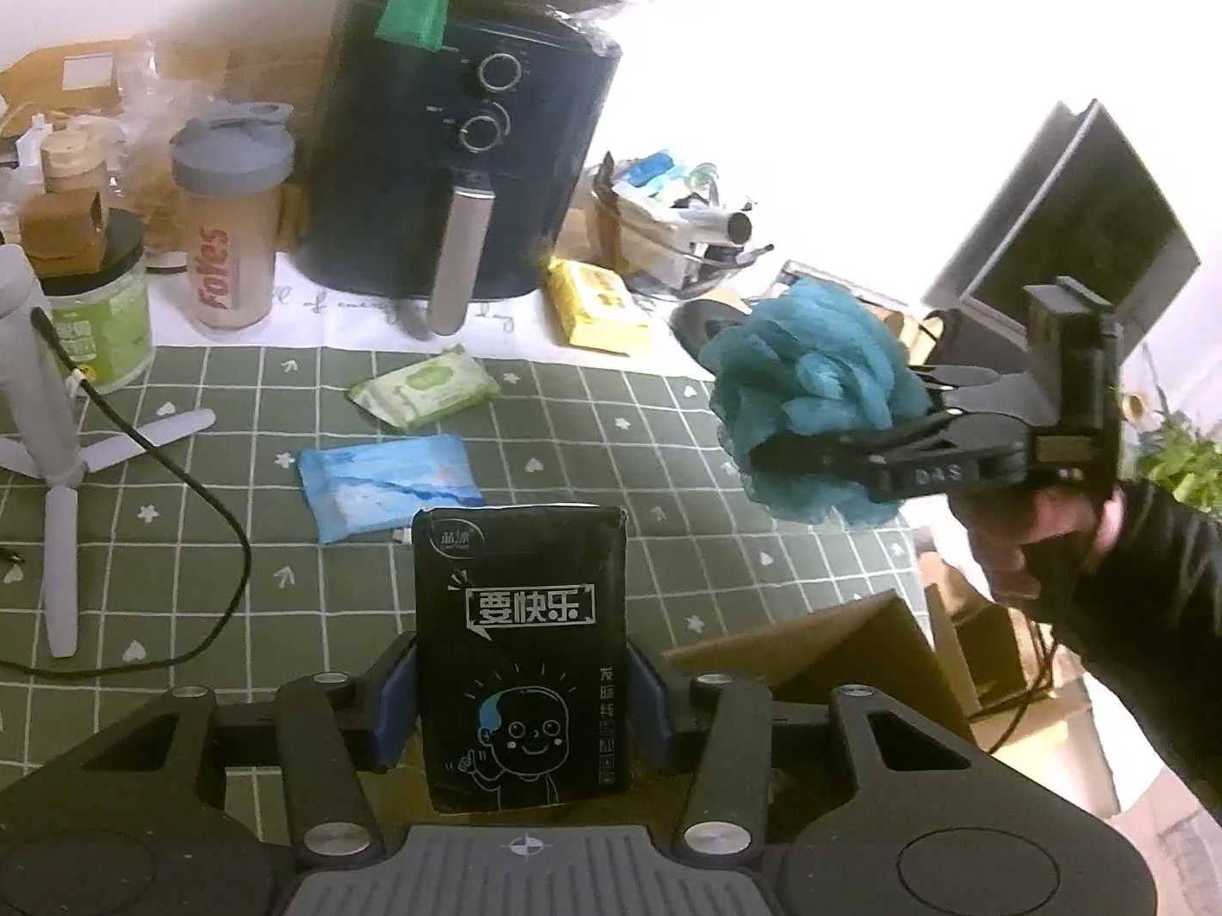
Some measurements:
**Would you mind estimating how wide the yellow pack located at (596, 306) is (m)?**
Roughly 0.104m.

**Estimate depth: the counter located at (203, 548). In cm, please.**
Roughly 38.1cm.

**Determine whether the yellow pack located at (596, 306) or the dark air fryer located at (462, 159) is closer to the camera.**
The dark air fryer.

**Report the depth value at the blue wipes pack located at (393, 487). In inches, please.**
Roughly 17.2in.

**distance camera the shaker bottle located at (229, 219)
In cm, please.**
Roughly 39.5cm.

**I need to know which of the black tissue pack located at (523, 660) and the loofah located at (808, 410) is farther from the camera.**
The loofah.

